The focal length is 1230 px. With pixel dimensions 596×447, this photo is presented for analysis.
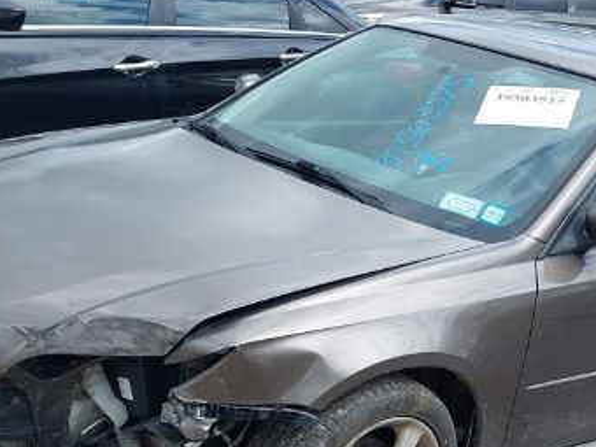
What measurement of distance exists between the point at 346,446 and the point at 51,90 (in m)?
3.30

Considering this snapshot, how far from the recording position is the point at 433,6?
11975mm

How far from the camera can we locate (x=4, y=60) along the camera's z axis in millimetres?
5913

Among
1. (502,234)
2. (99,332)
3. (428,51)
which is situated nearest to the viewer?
(99,332)

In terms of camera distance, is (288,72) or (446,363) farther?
(288,72)

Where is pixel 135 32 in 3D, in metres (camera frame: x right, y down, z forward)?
(-0.81, -0.95, 6.31)

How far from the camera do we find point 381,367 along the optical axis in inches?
128

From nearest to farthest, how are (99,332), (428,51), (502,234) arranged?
1. (99,332)
2. (502,234)
3. (428,51)

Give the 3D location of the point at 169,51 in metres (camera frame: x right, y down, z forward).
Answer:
(-0.65, -0.86, 6.36)

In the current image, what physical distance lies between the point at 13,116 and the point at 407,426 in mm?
3234

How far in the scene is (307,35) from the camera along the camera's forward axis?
6975mm

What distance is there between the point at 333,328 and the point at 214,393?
37 centimetres

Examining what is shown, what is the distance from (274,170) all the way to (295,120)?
42 cm

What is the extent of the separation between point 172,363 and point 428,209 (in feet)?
3.45

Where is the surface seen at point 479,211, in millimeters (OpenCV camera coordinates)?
(556, -37, 3750)

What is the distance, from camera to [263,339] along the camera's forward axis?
10.1 ft

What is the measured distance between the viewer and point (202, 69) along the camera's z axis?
6441mm

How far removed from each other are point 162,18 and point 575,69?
9.11ft

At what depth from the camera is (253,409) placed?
310 cm

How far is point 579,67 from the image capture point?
4.27 meters

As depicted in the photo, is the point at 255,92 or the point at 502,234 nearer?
the point at 502,234

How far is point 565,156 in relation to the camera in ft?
12.7
